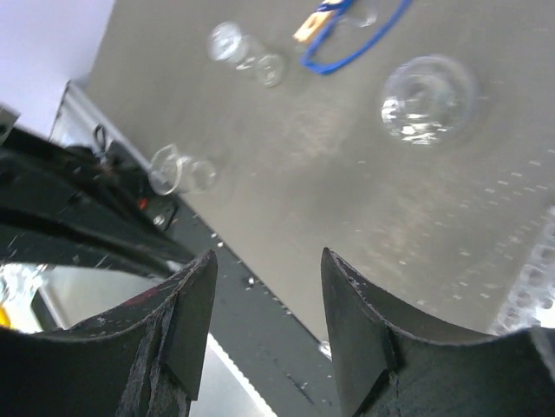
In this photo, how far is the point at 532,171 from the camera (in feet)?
0.92

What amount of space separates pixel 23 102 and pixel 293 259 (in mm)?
625

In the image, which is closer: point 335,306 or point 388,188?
point 335,306

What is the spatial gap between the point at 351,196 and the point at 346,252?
6.1cm

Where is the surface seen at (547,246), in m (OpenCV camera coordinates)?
(0.222, 0.029, 0.276)

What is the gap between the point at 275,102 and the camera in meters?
0.42

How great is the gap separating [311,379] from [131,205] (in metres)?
0.29

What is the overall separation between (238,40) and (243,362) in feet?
1.27

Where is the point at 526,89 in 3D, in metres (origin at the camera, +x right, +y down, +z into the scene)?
(0.210, -0.102, 0.283)

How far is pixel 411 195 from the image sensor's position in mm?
334

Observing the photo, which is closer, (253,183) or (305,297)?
(305,297)

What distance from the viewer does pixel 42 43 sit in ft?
1.98

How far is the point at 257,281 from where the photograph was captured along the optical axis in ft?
1.43

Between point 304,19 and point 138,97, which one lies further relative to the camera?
point 138,97

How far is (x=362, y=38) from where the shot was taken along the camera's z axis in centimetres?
35.7

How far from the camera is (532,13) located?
0.28 metres

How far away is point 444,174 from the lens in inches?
12.51
